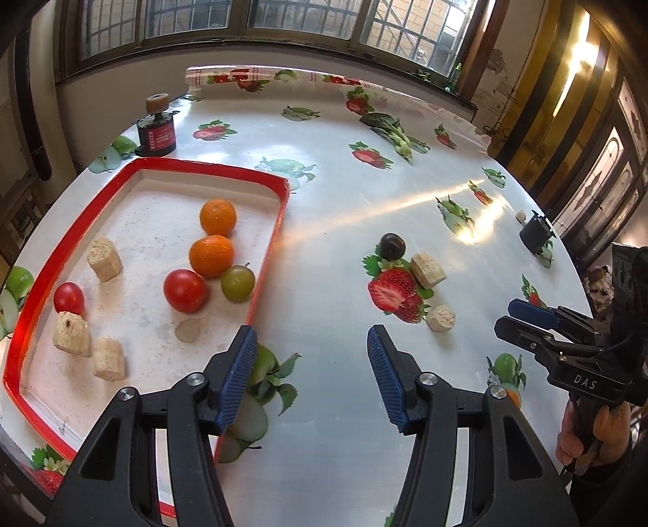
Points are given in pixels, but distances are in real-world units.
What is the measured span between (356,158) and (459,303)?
26.7 cm

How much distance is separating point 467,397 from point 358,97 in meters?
0.65

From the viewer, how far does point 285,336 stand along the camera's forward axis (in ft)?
0.60

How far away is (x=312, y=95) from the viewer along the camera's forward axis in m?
0.49

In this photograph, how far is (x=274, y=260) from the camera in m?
0.22

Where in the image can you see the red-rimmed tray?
(266, 246)

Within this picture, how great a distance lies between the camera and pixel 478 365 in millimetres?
193

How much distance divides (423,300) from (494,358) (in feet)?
0.36

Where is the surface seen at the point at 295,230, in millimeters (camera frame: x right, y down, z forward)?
(-15, -35, 248)

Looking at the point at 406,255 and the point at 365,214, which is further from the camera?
the point at 365,214

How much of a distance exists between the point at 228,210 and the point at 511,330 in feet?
0.83

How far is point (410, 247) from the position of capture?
0.27m

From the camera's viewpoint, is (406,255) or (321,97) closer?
(406,255)

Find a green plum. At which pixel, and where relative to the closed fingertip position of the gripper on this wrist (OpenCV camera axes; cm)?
(237,283), offset (-5.3, -2.2, 4.6)

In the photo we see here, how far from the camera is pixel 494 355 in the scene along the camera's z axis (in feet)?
0.66

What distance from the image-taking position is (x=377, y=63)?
919 millimetres

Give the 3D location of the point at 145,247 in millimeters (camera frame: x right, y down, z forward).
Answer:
(-156, -18, 198)

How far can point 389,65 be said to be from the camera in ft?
3.19

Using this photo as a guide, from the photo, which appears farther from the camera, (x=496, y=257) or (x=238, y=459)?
(x=496, y=257)
